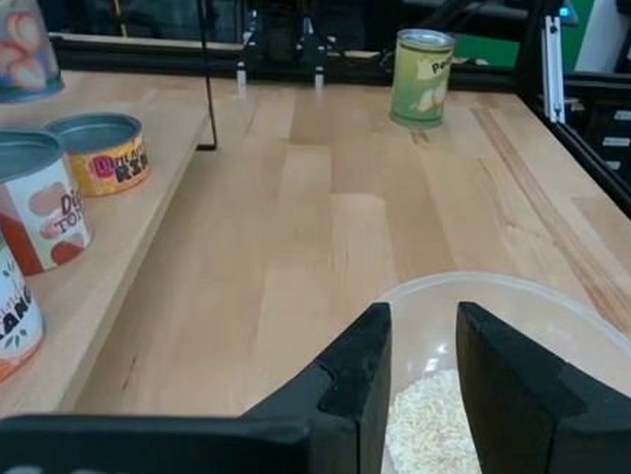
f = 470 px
Kindly provide the distance between the spot at (290, 136) and the spot at (314, 57).
a. 21.1 cm
b. 43.5 cm
c. 10.2 cm
a
Given the spot at (552, 235) and the spot at (314, 57), return the one closer to the camera.
a. the spot at (314, 57)
b. the spot at (552, 235)
b
How far does the spot at (475, 28) lie from the point of view of this shot?
a. 336.7 cm
b. 91.5 cm
c. 175.6 cm
d. 47.7 cm
b
Need to know if the spot at (605, 186) is further from the camera than the spot at (426, 134).
a. Yes
b. No
b
Please report the distance between the lens and the spot at (282, 203).
a. 21.0 cm
b. 41.6 cm
c. 29.5 cm
b
Looking at this photo, what's the depth of the spot at (290, 136)?
a. 118.5 cm
b. 52.9 cm
c. 79.1 cm
b
